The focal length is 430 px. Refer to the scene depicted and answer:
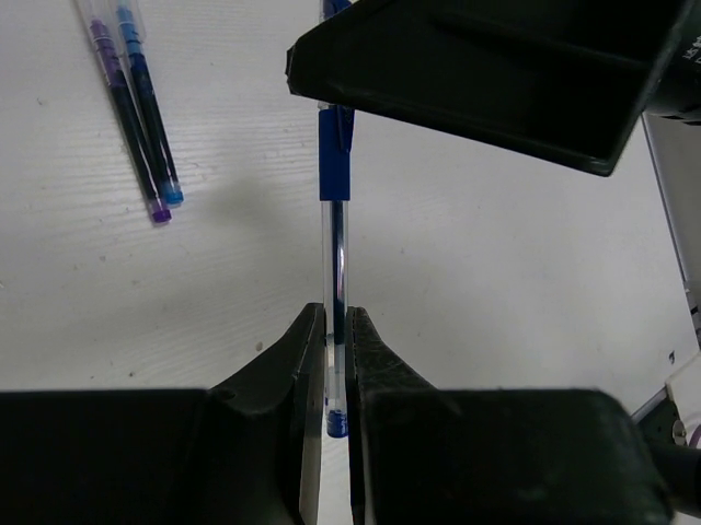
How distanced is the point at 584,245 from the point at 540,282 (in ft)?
0.295

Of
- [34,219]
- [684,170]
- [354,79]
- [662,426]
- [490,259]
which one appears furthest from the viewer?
[684,170]

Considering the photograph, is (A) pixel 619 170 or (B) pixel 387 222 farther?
(A) pixel 619 170

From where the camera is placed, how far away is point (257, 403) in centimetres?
6.9

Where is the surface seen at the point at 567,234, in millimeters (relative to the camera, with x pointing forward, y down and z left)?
(440, -35, -221)

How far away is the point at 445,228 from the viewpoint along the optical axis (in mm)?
351

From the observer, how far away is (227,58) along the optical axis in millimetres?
272

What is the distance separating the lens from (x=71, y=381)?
20.9 cm

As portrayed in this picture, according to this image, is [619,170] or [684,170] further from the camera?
[684,170]

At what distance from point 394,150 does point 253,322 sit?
0.564ft

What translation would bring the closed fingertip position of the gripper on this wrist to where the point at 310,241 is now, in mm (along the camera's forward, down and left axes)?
(137, -35, 23)

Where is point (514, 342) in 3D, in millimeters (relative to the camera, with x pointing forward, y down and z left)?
(378, 66, -142)

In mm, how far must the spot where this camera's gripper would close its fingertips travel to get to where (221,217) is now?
139

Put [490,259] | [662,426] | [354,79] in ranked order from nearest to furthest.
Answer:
[354,79], [490,259], [662,426]

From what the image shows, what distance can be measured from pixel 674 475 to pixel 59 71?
56.5 cm

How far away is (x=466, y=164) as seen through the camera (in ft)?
1.224

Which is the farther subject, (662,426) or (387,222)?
(662,426)

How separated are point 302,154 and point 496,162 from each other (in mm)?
197

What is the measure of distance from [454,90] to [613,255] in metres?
0.463

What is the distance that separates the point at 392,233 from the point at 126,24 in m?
0.211

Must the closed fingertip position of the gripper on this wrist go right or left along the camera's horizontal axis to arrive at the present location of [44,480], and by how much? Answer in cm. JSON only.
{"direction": "left", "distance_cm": 1.6}

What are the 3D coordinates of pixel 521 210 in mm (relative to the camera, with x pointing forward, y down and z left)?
(405, -55, -160)

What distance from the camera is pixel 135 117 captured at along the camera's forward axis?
234 millimetres

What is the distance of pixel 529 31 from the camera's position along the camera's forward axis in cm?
9.9

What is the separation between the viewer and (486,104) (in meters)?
0.105

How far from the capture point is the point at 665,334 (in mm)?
520

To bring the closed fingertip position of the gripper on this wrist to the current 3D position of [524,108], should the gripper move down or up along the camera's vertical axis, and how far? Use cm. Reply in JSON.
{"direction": "up", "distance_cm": 5.6}
